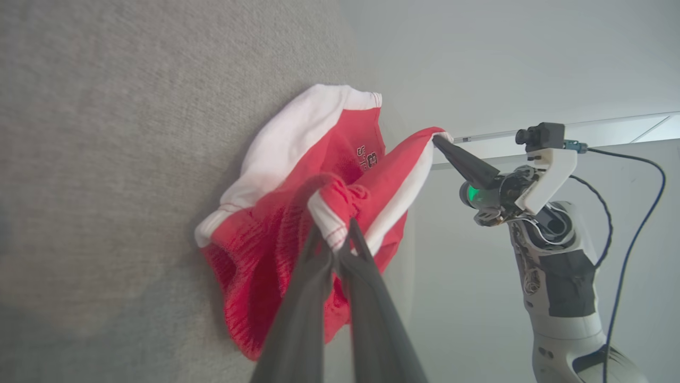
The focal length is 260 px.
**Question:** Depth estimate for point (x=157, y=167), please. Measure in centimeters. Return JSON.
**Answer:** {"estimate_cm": 11.0}

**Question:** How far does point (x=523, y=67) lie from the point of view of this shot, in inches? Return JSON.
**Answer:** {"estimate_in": 29.9}

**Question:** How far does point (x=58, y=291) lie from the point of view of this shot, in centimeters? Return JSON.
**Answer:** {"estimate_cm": 7.9}

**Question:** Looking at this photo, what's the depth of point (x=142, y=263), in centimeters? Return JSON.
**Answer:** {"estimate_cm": 10.4}

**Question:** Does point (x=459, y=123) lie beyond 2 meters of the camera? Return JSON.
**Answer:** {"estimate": false}

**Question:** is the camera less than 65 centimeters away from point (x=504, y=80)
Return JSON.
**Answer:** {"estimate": false}

